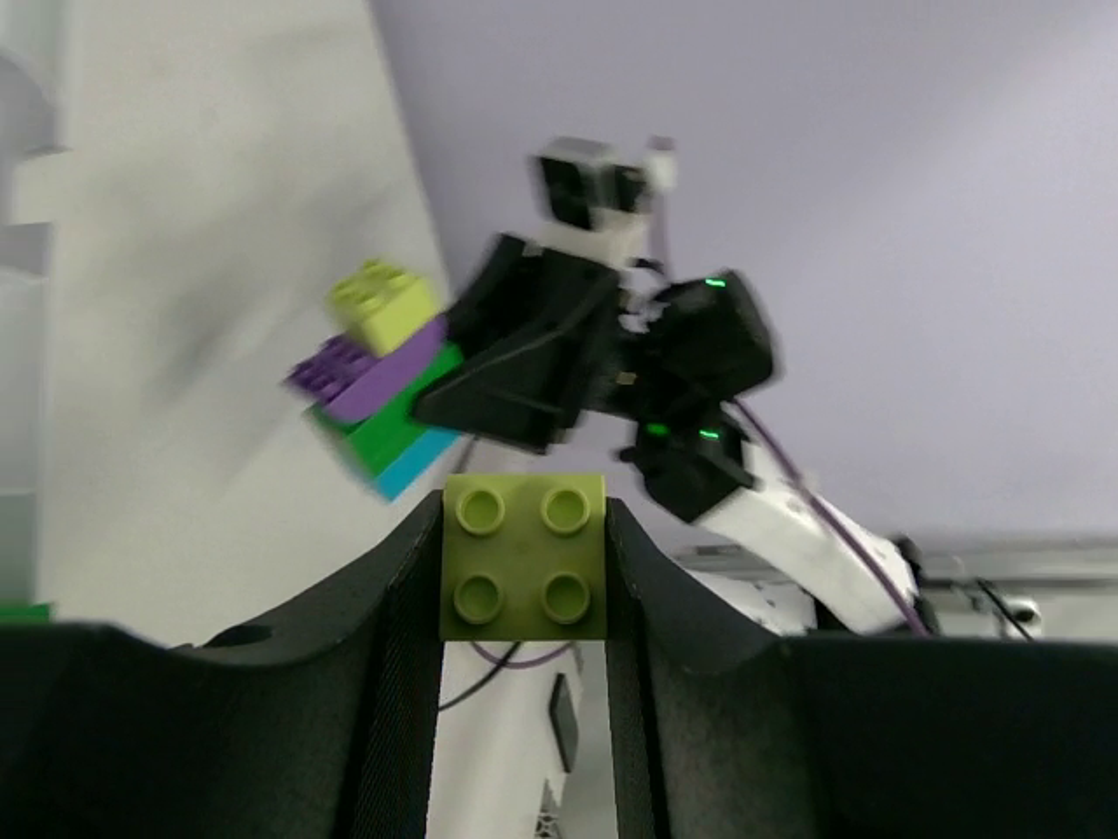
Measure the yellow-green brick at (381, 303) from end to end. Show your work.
Physical size ≈ 3.6 cm
Opposite edges: (347, 332), (416, 275)
Apparent size = √((416 - 347)² + (332 - 275)²) = 89 px
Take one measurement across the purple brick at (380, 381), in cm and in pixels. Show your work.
Physical size ≈ 5.9 cm
Opposite edges: (330, 417), (444, 336)
Apparent size = √((444 - 330)² + (417 - 336)²) = 140 px
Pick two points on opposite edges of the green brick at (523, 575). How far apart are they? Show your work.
Physical size ≈ 3.0 cm
Opposite edges: (523, 476), (523, 638)
Apparent size = 638 - 476 = 162 px
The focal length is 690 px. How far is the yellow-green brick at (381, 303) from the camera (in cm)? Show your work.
Distance from the camera = focal length × physical size / apparent size = 690 × 3.6 / 89 = 27.9 cm
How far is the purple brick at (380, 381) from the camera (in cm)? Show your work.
Distance from the camera = focal length × physical size / apparent size = 690 × 5.9 / 140 = 29.1 cm
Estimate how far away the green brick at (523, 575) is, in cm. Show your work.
Distance from the camera = focal length × physical size / apparent size = 690 × 3.0 / 162 = 12.8 cm
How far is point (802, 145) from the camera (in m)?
0.624
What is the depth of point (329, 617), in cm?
8.1
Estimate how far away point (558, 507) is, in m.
0.129
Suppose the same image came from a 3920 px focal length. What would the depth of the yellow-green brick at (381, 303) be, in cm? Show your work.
Distance from the camera = focal length × physical size / apparent size = 3920 × 3.6 / 89 = 158.6 cm
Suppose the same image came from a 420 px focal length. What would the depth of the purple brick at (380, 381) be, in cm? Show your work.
Distance from the camera = focal length × physical size / apparent size = 420 × 5.9 / 140 = 17.7 cm
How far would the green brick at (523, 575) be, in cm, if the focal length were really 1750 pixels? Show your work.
Distance from the camera = focal length × physical size / apparent size = 1750 × 3.0 / 162 = 32.4 cm
